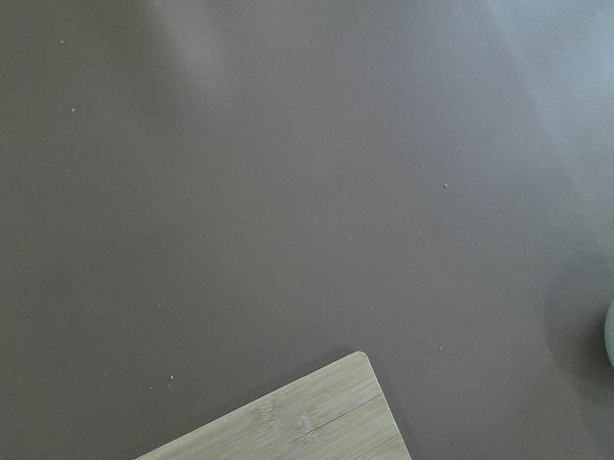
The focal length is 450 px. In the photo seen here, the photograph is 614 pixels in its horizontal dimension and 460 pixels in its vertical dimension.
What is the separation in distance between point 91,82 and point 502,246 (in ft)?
1.22

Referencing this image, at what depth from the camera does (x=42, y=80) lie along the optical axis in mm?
334

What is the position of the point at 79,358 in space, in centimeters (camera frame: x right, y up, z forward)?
(-15.4, -8.5, 30.1)

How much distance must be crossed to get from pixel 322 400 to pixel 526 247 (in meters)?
0.24

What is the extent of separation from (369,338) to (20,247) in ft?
0.86

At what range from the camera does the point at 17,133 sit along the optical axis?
321mm

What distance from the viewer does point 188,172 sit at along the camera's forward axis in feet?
1.14

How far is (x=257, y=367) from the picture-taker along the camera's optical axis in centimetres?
32.9

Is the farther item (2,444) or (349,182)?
(349,182)

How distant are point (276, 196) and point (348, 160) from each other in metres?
0.07

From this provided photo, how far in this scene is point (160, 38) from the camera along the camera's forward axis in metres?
0.37

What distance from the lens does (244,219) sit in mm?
351

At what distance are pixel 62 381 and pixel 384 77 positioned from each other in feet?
1.17

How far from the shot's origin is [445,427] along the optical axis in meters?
0.36

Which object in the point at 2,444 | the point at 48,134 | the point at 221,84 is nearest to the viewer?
the point at 2,444

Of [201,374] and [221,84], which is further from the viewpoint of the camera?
[221,84]

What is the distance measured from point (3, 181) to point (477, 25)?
1.479 feet

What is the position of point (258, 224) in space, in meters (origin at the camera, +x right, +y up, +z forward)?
(-0.039, 0.006, 0.353)

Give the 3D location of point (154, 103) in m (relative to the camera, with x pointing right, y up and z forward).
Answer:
(-0.121, 0.103, 0.353)

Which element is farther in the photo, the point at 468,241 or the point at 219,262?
the point at 468,241

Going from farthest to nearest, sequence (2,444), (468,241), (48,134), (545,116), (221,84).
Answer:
(545,116)
(468,241)
(221,84)
(48,134)
(2,444)

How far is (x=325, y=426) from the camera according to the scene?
0.32 m

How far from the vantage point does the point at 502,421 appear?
1.213ft
